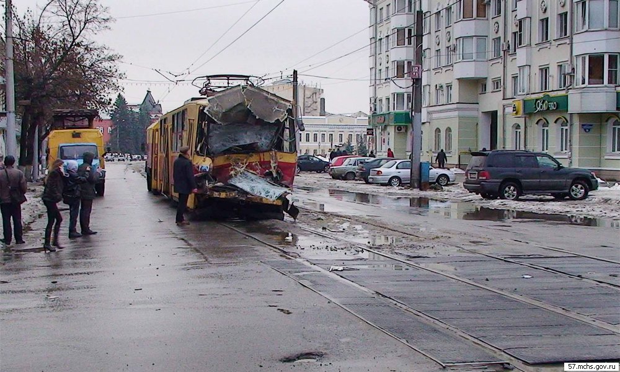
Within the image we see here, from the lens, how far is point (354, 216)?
19.7 metres

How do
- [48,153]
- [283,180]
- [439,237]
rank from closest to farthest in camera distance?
1. [439,237]
2. [283,180]
3. [48,153]

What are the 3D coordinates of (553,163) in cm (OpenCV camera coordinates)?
(849, -79, 2612)

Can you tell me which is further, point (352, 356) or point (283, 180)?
point (283, 180)

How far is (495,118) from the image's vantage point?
171 feet

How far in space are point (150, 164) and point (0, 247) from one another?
17532 mm

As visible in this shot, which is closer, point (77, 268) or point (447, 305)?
point (447, 305)

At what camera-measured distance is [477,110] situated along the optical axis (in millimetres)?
53125

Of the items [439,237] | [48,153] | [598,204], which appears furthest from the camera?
[48,153]

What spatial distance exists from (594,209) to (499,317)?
53.5ft

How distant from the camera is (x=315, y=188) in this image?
3684 centimetres

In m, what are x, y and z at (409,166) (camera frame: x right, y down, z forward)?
(4.93, -0.97, 37.09)

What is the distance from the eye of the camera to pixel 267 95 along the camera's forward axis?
60.3 ft

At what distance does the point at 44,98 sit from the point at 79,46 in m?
4.26

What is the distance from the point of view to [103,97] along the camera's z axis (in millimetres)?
43438

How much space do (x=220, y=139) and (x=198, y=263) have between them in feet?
24.1

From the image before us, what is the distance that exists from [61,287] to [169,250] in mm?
3411

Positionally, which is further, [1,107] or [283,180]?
[1,107]

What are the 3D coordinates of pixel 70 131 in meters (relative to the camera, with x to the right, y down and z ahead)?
(-10.17, -2.33, 31.88)

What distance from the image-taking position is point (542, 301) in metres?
8.41

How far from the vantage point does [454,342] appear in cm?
651

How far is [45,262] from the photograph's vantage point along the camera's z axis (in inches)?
458

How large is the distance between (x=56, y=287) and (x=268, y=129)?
9.76 metres
